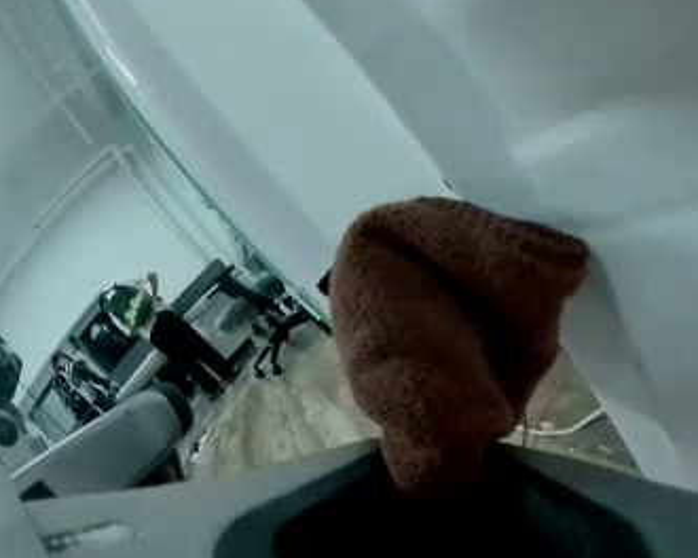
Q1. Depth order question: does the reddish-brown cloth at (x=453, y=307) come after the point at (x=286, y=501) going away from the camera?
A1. yep

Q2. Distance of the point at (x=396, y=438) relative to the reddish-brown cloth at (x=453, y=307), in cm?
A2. 4.2 cm

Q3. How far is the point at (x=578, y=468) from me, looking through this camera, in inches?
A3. That's 2.4 in.

